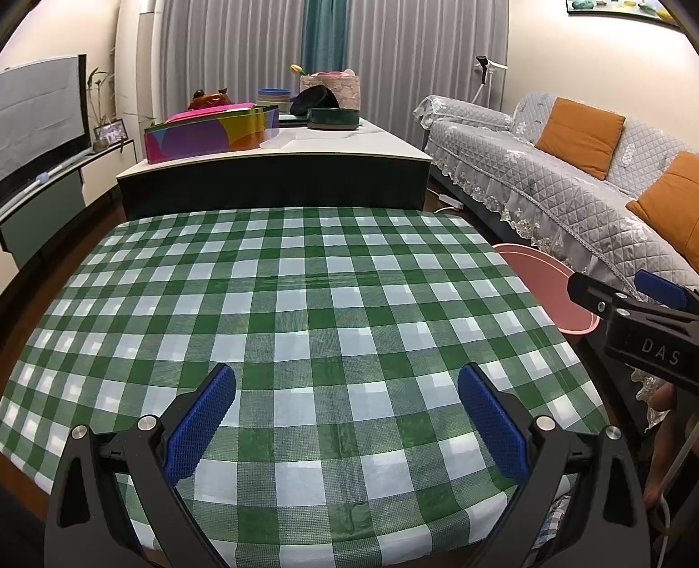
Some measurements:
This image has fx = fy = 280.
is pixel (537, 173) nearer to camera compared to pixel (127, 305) No.
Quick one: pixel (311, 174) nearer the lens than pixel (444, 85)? Yes.
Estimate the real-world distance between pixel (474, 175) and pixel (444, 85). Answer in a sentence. It's about 135.8 cm.
